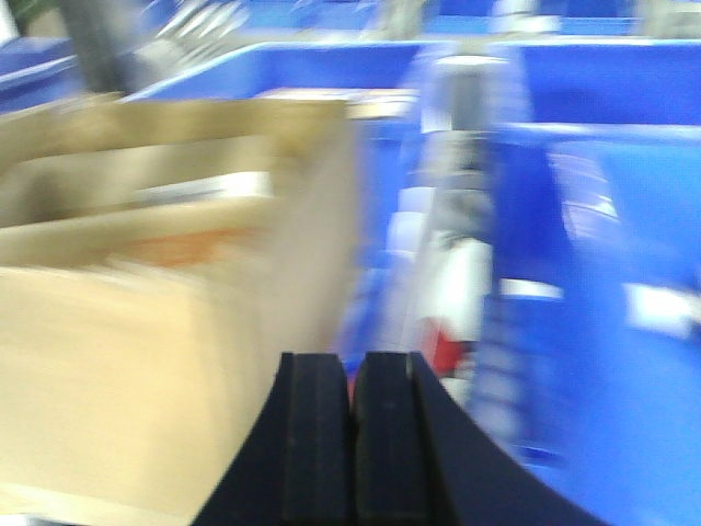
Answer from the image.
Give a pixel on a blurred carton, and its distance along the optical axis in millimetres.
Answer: column 144, row 351, 222 millimeters
